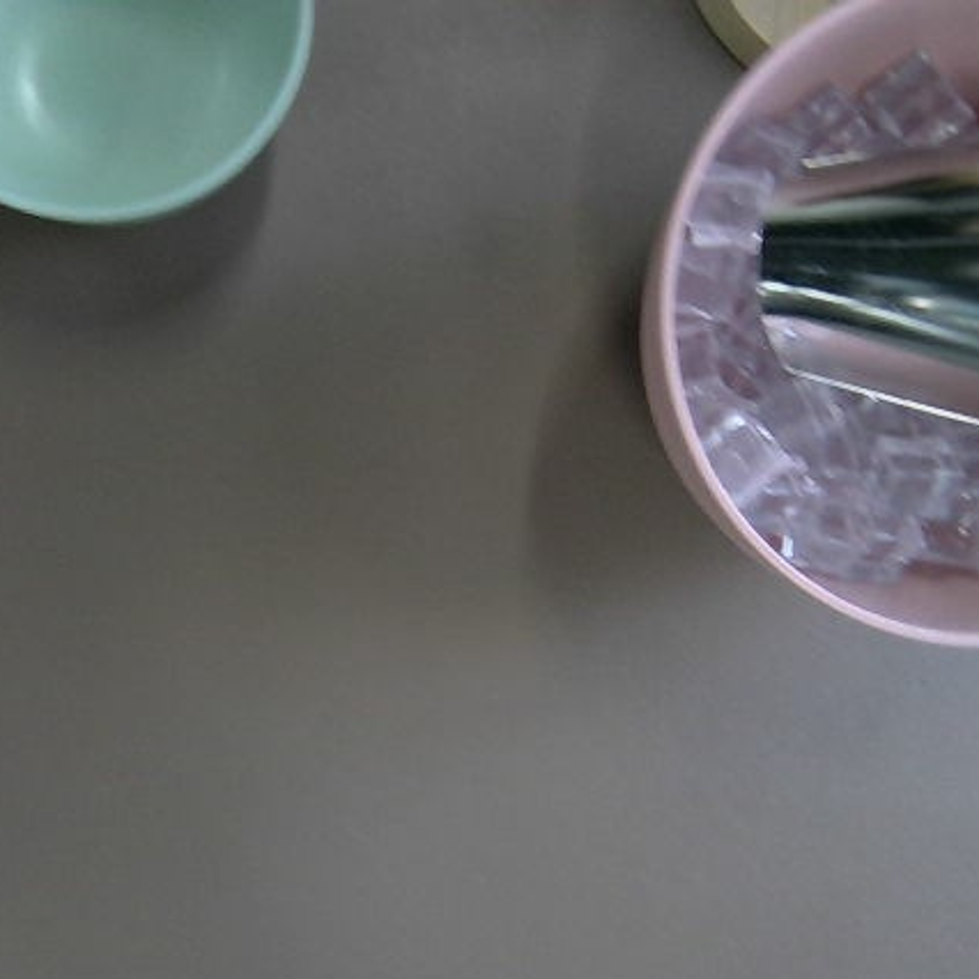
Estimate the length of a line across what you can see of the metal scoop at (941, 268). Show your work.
Real span ≈ 7.7 cm
Opposite edges: (941, 152), (941, 412)
Apparent span = 412 - 152 = 260 px
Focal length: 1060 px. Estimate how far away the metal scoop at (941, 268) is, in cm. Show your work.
Distance from the camera = focal length · real span / apparent span = 1060 · 7.7 / 260 = 31.4 cm
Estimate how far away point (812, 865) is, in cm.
40.6
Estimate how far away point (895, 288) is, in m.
0.309
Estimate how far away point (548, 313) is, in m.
0.389
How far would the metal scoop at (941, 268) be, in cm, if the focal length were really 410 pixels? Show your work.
Distance from the camera = focal length · real span / apparent span = 410 · 7.7 / 260 = 12.1 cm
